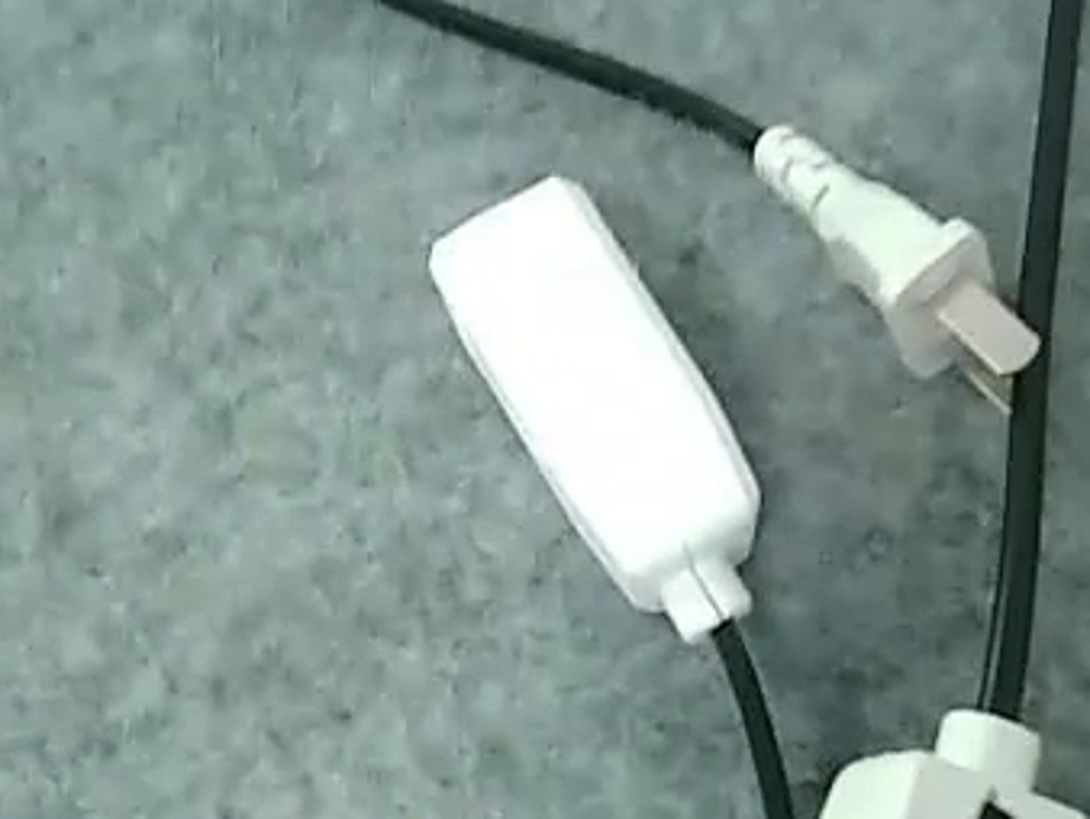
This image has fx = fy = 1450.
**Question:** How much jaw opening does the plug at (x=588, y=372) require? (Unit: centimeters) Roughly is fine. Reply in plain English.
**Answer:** The plug at (x=588, y=372) measures 2 cm across.

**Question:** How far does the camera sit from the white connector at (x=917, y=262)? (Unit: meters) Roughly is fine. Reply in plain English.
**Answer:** In this image, the depth of the white connector at (x=917, y=262) is roughly 0.18 m.

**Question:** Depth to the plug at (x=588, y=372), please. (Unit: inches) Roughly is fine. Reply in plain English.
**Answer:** Measured from the camera, the plug at (x=588, y=372) is 7 in away.

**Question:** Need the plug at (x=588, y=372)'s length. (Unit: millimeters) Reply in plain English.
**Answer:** The longest visible dimension of the plug at (x=588, y=372) is 57 mm.

